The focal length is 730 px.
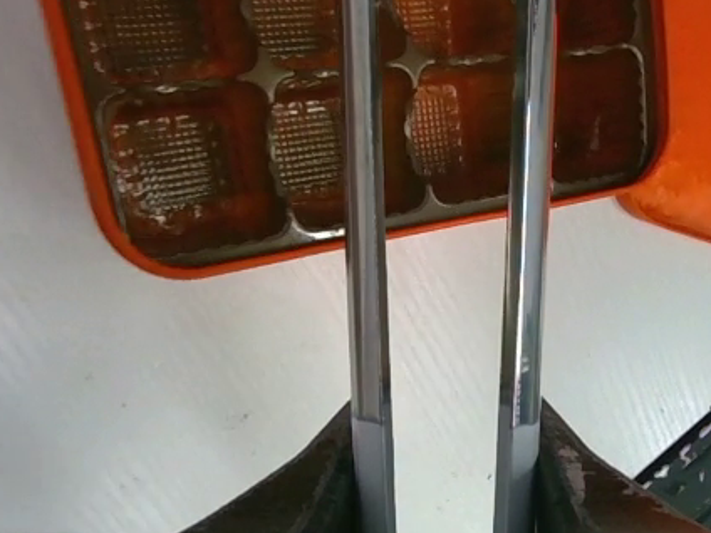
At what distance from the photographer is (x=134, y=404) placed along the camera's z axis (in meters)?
0.249

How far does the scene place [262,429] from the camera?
0.265m

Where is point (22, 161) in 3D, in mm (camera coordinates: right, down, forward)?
(-96, -30, 229)

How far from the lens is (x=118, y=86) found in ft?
0.630

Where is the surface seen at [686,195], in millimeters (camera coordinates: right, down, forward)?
(151, -33, 316)

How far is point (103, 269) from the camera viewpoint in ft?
0.788

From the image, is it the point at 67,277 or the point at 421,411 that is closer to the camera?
the point at 67,277

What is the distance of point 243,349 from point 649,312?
18.6 cm

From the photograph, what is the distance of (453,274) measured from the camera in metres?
0.284

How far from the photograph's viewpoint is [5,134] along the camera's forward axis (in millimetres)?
226

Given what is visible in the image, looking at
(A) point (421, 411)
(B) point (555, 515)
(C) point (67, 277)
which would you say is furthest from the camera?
(A) point (421, 411)

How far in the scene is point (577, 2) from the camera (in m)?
0.240

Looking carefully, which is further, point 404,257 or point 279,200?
point 404,257

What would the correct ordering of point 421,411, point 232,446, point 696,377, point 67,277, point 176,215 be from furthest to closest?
point 696,377 > point 421,411 > point 232,446 > point 67,277 > point 176,215

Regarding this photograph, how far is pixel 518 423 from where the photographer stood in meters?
0.100

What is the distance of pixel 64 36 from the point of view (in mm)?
182

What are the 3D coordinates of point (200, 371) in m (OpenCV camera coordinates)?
(-0.052, 0.036, 0.255)

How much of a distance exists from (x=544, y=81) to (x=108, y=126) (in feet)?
0.406

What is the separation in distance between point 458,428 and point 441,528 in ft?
0.147

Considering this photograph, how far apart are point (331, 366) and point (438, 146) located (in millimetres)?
92

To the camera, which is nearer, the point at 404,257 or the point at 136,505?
the point at 136,505

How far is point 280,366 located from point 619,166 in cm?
13.8

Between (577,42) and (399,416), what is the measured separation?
152 millimetres
